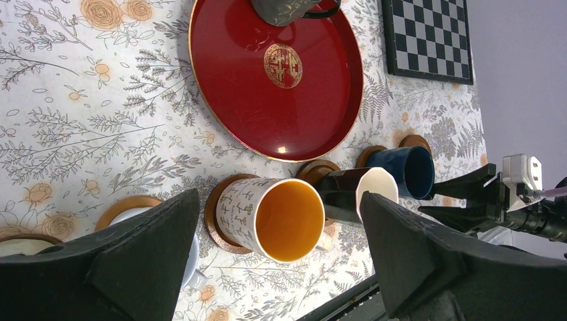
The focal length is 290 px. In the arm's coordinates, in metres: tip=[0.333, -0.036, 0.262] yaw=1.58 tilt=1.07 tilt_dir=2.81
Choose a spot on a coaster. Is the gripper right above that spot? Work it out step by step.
Coaster: pixel (134, 202)
Going straight down, the gripper lands at: (179, 195)
Error right in the picture ≈ -0.051 m
Error up in the picture ≈ -0.008 m
Picture right, in the arm's axes = (cos(yaw), sin(yaw)) = (cos(1.58), sin(1.58)) = (-0.009, 1.000)
Picture up, in the arm's axes = (-sin(yaw), cos(yaw)) = (-1.000, -0.009)
Move = error right × picture right + error up × picture up = -0.051 × (-0.009, 1.000) + (-0.008) × (-1.000, -0.009) = (0.008, -0.051) m
New position = tip + move = (0.333, -0.036) + (0.008, -0.051) = (0.341, -0.087) m
Distance to move = √(0.008² + (-0.051)²) = 0.052 m
Lined up (within 0.02 m)? 0.052 ≥ 0.02, so no
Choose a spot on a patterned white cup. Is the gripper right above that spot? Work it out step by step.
Patterned white cup: pixel (270, 210)
Going straight down, the gripper lands at: (179, 195)
Error right in the picture ≈ 0.109 m
Error up in the picture ≈ -0.021 m
Picture right, in the arm's axes = (cos(yaw), sin(yaw)) = (cos(1.58), sin(1.58)) = (-0.009, 1.000)
Picture up, in the arm's axes = (-sin(yaw), cos(yaw)) = (-1.000, -0.009)
Move = error right × picture right + error up × picture up = 0.109 × (-0.009, 1.000) + (-0.021) × (-1.000, -0.009) = (0.020, 0.109) m
New position = tip + move = (0.333, -0.036) + (0.020, 0.109) = (0.353, 0.073) m
Distance to move = √(0.020² + 0.109²) = 0.111 m
Lined up (within 0.02 m)? 0.111 ≥ 0.02, so no
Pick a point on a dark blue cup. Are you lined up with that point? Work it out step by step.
Dark blue cup: pixel (406, 162)
Going straight down, the gripper lands at: (179, 195)
Error right in the picture ≈ 0.376 m
Error up in the picture ≈ 0.057 m
Picture right, in the arm's axes = (cos(yaw), sin(yaw)) = (cos(1.58), sin(1.58)) = (-0.009, 1.000)
Picture up, in the arm's axes = (-sin(yaw), cos(yaw)) = (-1.000, -0.009)
Move = error right × picture right + error up × picture up = 0.376 × (-0.009, 1.000) + 0.057 × (-1.000, -0.009) = (-0.060, 0.375) m
New position = tip + move = (0.333, -0.036) + (-0.060, 0.375) = (0.273, 0.339) m
Distance to move = √((-0.060)² + 0.375²) = 0.380 m
Lined up (within 0.02 m)? 0.380 ≥ 0.02, so no
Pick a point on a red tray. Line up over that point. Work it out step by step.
Red tray: pixel (278, 73)
Going straight down, the gripper lands at: (179, 195)
Error right in the picture ≈ 0.137 m
Error up in the picture ≈ 0.185 m
Picture right, in the arm's axes = (cos(yaw), sin(yaw)) = (cos(1.58), sin(1.58)) = (-0.009, 1.000)
Picture up, in the arm's axes = (-sin(yaw), cos(yaw)) = (-1.000, -0.009)
Move = error right × picture right + error up × picture up = 0.137 × (-0.009, 1.000) + 0.185 × (-1.000, -0.009) = (-0.186, 0.135) m
New position = tip + move = (0.333, -0.036) + (-0.186, 0.135) = (0.147, 0.099) m
Distance to move = √((-0.186)² + 0.135²) = 0.230 m
Lined up to begin with (within 0.02 m)? 0.230 ≥ 0.02, so no
